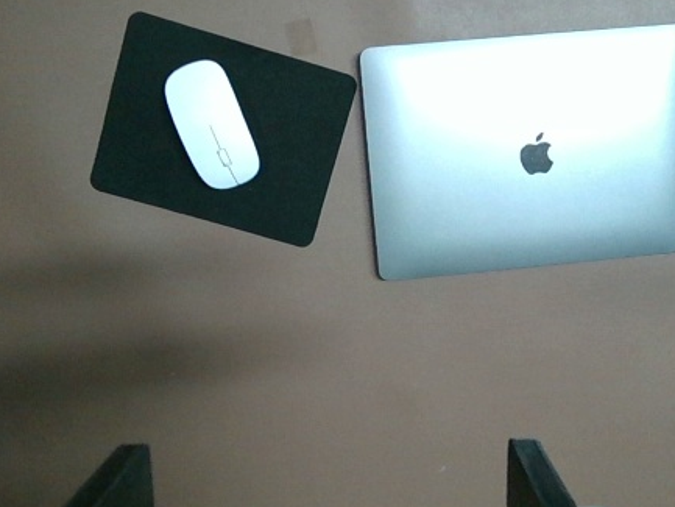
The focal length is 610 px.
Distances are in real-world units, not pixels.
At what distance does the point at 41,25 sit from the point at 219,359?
33.5cm

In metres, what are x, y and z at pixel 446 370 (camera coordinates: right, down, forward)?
(0.106, 0.113, 0.586)

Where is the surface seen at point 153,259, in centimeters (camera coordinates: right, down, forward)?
(-16.8, 0.5, 56.4)

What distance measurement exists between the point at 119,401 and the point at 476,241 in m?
0.37

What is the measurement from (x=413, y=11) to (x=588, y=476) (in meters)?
0.49

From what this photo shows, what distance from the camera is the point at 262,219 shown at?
1.826ft

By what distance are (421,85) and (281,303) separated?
0.779 feet

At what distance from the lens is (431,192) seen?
54.6 cm

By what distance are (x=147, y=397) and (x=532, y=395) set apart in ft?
1.22

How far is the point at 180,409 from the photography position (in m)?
0.59

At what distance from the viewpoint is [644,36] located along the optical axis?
0.52m

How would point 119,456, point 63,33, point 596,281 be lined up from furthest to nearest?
point 596,281 > point 63,33 > point 119,456

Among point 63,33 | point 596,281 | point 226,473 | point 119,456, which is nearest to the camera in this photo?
point 119,456

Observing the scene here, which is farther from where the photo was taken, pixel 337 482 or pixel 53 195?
pixel 337 482

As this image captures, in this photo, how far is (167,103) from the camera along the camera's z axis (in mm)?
535

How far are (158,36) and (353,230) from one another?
0.790 ft

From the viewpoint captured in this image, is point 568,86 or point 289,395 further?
point 289,395

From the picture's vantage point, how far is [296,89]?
1.750ft

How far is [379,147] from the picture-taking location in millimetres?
537

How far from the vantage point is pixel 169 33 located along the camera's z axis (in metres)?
0.52

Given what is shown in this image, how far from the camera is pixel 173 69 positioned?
530 mm

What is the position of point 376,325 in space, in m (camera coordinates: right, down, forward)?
(0.038, 0.068, 0.577)

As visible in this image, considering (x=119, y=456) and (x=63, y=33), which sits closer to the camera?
(x=119, y=456)
